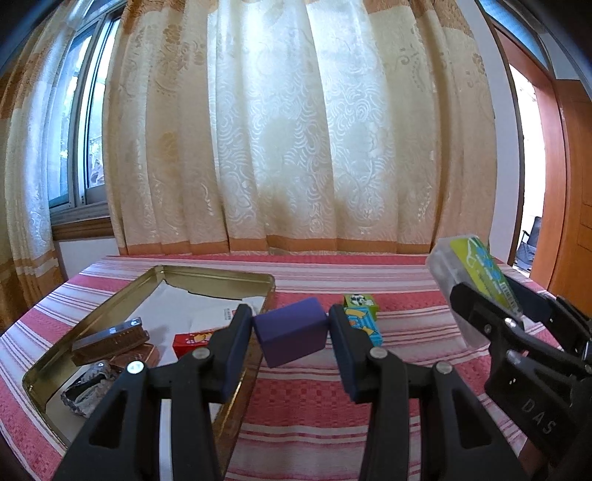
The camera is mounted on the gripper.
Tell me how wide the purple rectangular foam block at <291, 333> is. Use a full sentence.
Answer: Side to side, the width of the purple rectangular foam block at <291, 333> is about 36 millimetres.
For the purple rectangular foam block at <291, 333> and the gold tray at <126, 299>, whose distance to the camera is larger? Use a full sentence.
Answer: Checking the purple rectangular foam block at <291, 333> against the gold tray at <126, 299>, the farther from the camera turns out to be the gold tray.
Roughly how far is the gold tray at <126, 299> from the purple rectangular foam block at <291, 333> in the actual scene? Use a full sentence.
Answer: The direct distance between the gold tray at <126, 299> and the purple rectangular foam block at <291, 333> works out to 263 millimetres.
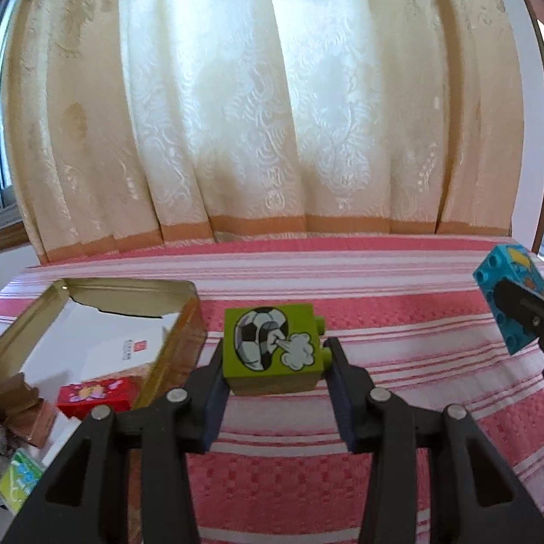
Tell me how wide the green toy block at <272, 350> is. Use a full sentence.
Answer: Side to side, the width of the green toy block at <272, 350> is about 38 millimetres.
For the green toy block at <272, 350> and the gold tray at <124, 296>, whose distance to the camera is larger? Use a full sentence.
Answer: Checking the green toy block at <272, 350> against the gold tray at <124, 296>, the farther from the camera turns out to be the gold tray.
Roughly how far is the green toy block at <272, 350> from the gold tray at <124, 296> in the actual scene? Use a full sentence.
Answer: The direct distance between the green toy block at <272, 350> and the gold tray at <124, 296> works out to 216 millimetres.
